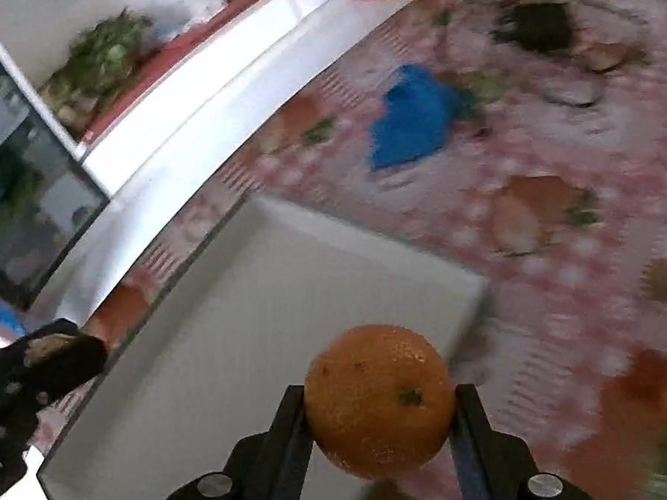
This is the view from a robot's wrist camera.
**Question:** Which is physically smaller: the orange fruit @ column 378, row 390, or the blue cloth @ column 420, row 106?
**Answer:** orange fruit

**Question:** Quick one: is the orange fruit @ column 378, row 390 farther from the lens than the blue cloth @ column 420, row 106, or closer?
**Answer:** closer

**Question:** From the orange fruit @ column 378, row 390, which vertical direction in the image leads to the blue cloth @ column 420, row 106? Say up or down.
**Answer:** up

